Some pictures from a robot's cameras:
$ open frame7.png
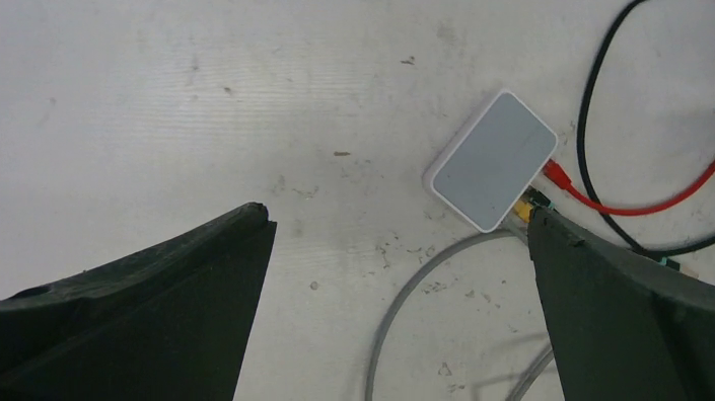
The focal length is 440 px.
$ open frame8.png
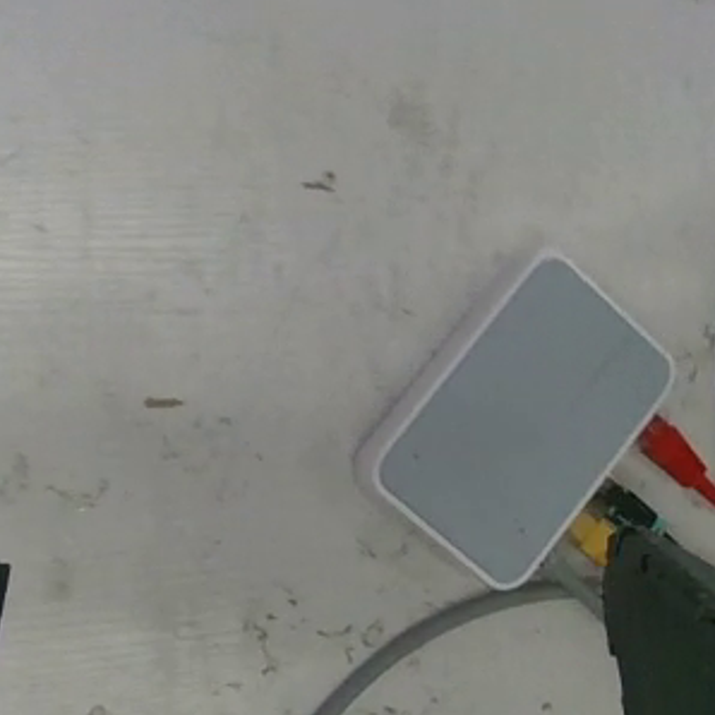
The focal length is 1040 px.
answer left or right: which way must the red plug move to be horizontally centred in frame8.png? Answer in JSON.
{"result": "left"}
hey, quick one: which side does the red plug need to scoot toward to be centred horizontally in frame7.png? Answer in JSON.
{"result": "left"}
